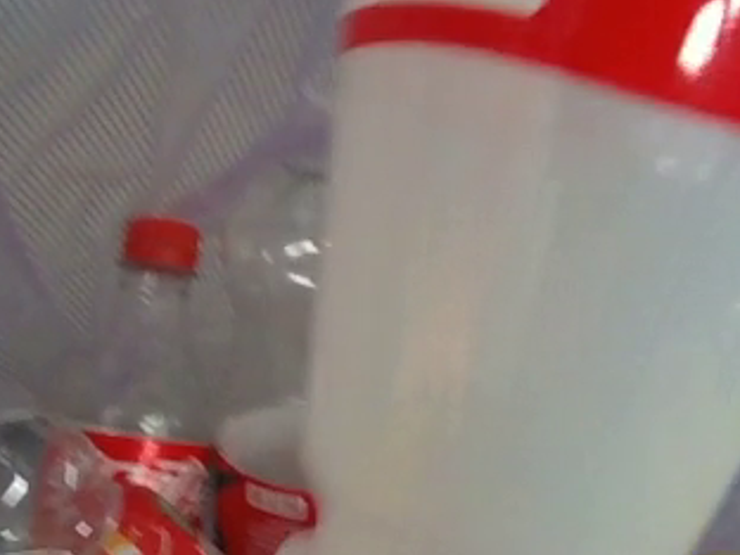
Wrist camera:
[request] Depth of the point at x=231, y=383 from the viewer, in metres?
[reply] 0.349 metres or so.
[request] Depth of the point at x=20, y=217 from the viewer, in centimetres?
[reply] 30.4 centimetres from the camera.
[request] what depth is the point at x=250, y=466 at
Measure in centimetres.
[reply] Looks like 32.5 centimetres.
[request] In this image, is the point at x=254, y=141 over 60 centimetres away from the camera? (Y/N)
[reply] N
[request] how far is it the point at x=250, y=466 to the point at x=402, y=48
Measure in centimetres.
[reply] It comes to 26.7 centimetres.
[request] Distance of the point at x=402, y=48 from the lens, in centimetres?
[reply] Maybe 7.6 centimetres.
